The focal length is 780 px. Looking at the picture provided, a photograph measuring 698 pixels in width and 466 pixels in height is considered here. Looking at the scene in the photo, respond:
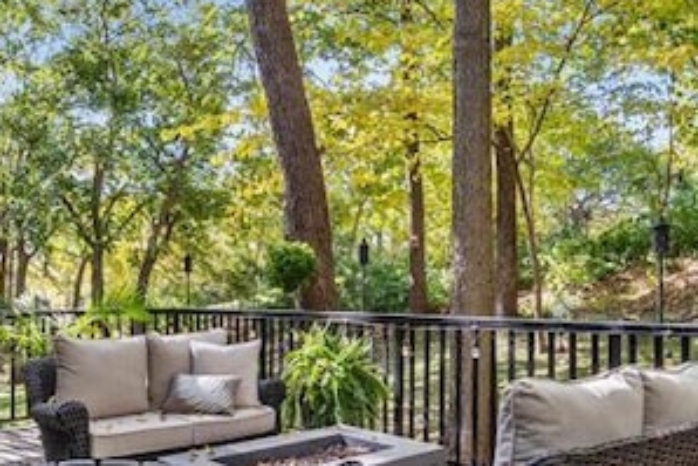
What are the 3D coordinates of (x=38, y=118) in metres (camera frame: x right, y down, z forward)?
(-4.92, -1.80, 12.35)

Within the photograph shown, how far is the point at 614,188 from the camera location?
1324 centimetres

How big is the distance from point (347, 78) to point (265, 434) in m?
5.73

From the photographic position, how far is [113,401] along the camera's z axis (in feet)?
14.6

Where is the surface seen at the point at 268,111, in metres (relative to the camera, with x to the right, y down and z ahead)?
(-0.76, -1.13, 7.38)

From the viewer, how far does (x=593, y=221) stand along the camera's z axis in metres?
16.3

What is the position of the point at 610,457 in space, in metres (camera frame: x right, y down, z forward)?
(0.67, 0.58, 1.99)

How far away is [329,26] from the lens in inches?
383

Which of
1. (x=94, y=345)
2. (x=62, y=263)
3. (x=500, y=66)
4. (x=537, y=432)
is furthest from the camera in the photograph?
(x=62, y=263)

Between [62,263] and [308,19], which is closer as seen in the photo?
[308,19]

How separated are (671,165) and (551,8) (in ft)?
16.0

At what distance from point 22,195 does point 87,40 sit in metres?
2.73

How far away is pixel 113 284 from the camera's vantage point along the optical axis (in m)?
15.9

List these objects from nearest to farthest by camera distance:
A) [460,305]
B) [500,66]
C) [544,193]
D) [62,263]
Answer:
[460,305] < [500,66] < [544,193] < [62,263]

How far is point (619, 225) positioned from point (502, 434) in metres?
12.9

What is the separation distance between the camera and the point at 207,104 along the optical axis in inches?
487

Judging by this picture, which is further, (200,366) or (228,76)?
(228,76)

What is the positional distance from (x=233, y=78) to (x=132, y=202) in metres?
2.70

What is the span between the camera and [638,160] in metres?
11.2

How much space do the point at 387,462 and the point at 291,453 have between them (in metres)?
0.51

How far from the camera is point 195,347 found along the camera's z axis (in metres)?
4.84

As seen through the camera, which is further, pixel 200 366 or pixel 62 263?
pixel 62 263

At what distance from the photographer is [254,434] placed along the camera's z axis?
15.1 ft
